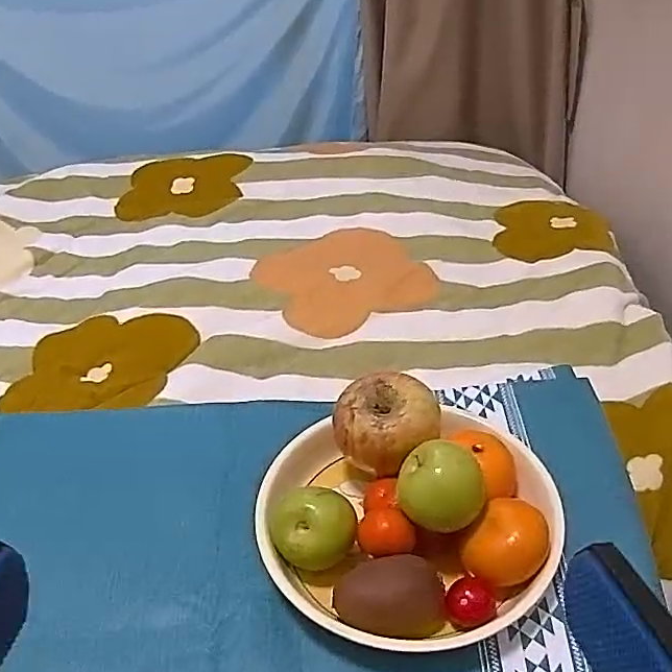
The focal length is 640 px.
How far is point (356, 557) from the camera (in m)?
0.396
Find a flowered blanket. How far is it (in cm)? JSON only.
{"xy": [186, 281], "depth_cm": 100.6}
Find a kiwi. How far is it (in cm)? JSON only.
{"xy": [389, 591], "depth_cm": 34.3}
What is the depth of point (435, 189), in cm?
118.2
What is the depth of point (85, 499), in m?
0.460
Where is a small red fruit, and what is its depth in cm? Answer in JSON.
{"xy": [470, 601], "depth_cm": 34.1}
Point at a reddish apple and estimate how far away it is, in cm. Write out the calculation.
Location: (386, 422)
Edges: (342, 453), (424, 385)
Span in pixels = √((424 - 342)² + (453 - 385)²) = 107 px
True span ≈ 7.0 cm
Depth = focal length · true span / span in pixels = 640 · 7.0 / 107 = 41.9 cm
